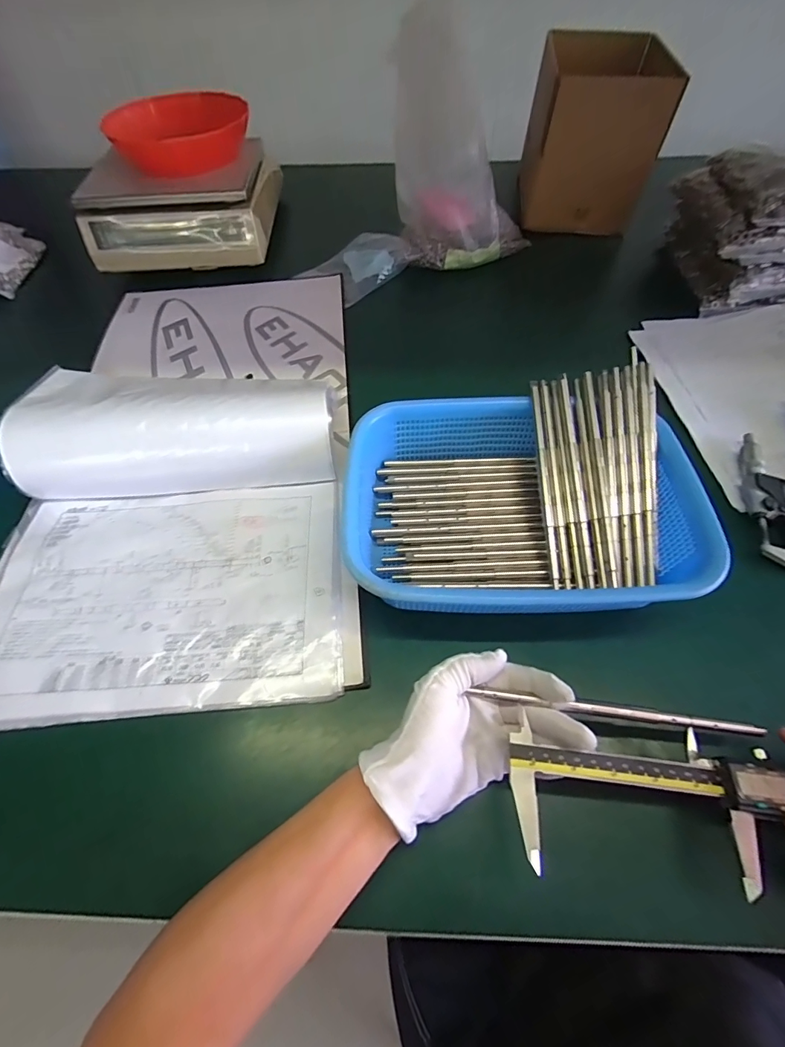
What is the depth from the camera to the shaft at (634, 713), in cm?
28.6
